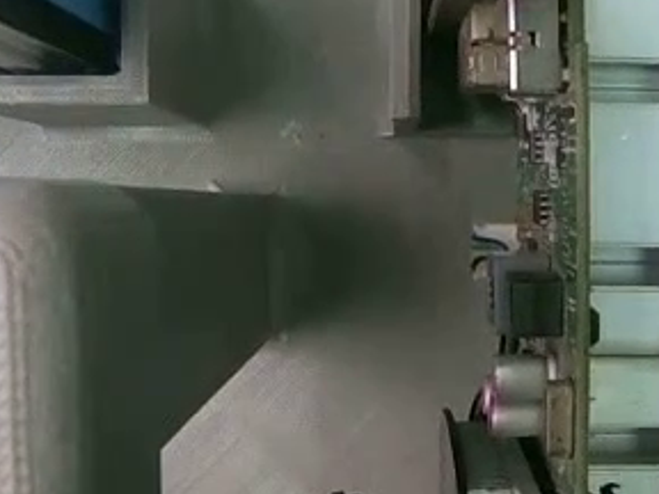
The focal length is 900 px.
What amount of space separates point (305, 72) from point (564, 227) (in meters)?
0.09

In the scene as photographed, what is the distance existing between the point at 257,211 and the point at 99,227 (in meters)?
0.12

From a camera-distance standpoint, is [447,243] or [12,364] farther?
[447,243]

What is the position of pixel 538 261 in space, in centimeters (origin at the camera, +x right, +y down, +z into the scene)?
(2.8, 0.2, 12.0)

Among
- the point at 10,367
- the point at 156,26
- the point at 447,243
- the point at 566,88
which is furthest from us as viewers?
the point at 447,243

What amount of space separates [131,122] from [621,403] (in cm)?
11.8

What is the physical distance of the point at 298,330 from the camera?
0.630 feet

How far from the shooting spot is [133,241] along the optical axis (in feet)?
0.20

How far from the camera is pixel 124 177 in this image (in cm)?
19.3

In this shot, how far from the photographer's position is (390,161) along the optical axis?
188 mm

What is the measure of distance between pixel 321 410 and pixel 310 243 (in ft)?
0.12

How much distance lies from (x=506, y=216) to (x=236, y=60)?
0.212 feet

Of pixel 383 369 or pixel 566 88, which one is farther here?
pixel 383 369

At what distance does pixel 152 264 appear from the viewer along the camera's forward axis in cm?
6.6

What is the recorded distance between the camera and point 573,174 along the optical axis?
0.347 ft

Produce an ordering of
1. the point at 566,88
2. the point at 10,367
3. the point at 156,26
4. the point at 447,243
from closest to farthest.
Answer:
the point at 10,367
the point at 566,88
the point at 156,26
the point at 447,243

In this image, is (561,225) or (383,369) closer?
(561,225)

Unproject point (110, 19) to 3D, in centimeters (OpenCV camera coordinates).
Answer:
(-3.5, -3.7, 15.1)

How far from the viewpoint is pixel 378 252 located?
0.19 meters

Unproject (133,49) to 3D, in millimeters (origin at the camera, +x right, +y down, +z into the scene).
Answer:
(-32, -32, 152)

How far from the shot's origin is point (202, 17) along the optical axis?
0.594ft

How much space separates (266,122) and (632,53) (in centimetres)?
7.9

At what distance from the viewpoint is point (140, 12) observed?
0.15m
